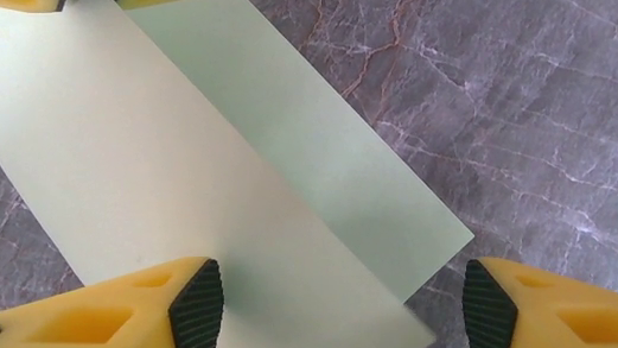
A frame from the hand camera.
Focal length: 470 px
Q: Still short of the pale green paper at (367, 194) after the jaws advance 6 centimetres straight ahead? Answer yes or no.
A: No
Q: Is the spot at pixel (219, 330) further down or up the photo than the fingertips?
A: Down
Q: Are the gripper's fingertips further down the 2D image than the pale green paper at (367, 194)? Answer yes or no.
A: Yes
